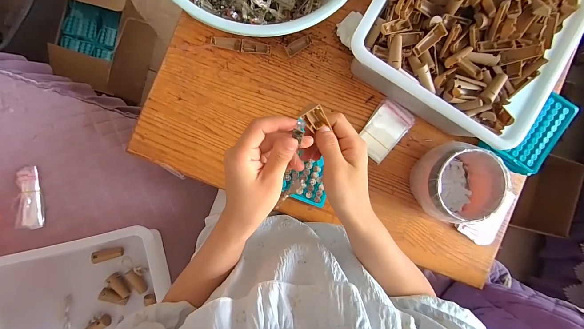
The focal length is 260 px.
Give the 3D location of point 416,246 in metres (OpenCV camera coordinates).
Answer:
(0.232, 0.151, 0.484)

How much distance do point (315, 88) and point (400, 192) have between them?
245 mm

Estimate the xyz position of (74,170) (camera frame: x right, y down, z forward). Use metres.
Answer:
(-0.420, 0.012, 0.504)

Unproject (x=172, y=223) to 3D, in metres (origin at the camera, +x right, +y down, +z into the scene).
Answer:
(-0.247, 0.121, 0.537)

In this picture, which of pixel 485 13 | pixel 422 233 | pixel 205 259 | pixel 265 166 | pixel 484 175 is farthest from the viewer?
pixel 422 233

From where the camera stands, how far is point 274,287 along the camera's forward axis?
26.3 cm

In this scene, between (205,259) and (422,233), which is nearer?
(205,259)

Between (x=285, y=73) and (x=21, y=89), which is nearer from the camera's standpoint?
(x=285, y=73)

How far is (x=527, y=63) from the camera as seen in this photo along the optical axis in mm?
396

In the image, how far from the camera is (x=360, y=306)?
244 millimetres

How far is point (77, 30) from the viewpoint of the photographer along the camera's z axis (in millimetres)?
774

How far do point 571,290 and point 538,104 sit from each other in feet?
2.89

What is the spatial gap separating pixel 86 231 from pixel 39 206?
3.61 inches

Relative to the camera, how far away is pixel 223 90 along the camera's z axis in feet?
1.48

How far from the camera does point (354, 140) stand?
0.26m

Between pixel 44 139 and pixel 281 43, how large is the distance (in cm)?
48.2

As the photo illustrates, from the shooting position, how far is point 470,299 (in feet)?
1.67

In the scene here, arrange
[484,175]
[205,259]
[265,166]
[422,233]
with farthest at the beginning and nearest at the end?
[422,233]
[484,175]
[205,259]
[265,166]

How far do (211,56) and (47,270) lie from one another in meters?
0.48

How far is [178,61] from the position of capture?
442 millimetres

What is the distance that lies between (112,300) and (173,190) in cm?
23.0

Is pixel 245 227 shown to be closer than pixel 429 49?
Yes

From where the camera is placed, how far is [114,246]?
0.51 meters
